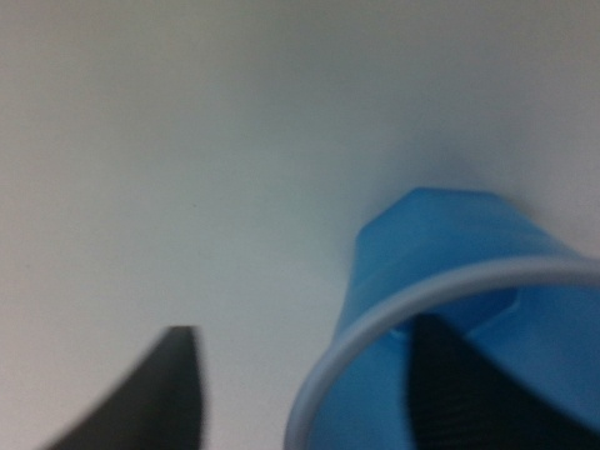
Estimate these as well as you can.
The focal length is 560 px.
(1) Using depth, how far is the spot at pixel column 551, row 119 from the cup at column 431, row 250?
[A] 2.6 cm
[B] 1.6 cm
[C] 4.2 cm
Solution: [C] 4.2 cm
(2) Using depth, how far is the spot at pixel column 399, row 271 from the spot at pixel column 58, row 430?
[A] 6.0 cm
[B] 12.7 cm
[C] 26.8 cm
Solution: [B] 12.7 cm
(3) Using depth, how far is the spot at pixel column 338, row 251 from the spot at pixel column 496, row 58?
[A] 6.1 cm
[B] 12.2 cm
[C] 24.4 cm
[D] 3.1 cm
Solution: [A] 6.1 cm
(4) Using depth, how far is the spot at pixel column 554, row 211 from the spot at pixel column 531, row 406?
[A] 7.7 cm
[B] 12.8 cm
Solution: [A] 7.7 cm
